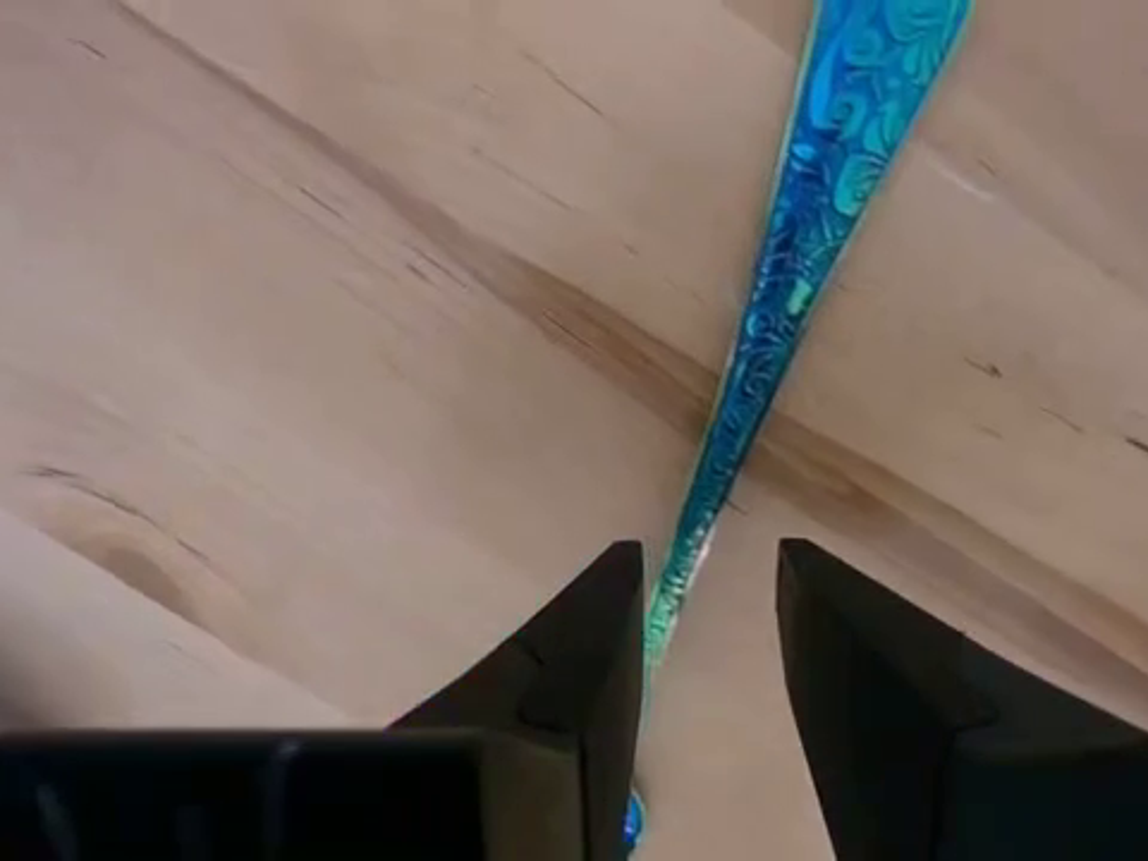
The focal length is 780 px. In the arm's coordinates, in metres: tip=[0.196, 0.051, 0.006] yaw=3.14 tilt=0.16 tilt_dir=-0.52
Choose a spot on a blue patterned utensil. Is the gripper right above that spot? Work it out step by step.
Blue patterned utensil: pixel (881, 39)
Going straight down, the gripper lands at: (724, 517)
Gap right in the picture ≈ 0.019 m
Gap up in the picture ≈ 0.070 m
Picture right, in the arm's axes = (cos(yaw), sin(yaw)) = (cos(3.14), sin(3.14)) = (-1.000, 0.002)
Picture up, in the arm's axes = (-sin(yaw), cos(yaw)) = (-0.002, -1.000)
Move = gap right * picture right + gap up * picture up = 0.019 * (-1.000, 0.002) + 0.070 * (-0.002, -1.000) = (-0.019, -0.070) m
Target = tip + move = (0.196, 0.051) + (-0.019, -0.070) = (0.177, -0.019) m
Distance to move = sqrt((-0.019)^2 + (-0.070)^2) = 0.073 m
Lined up (within 0.02 m)? 0.073 >= 0.02, so no
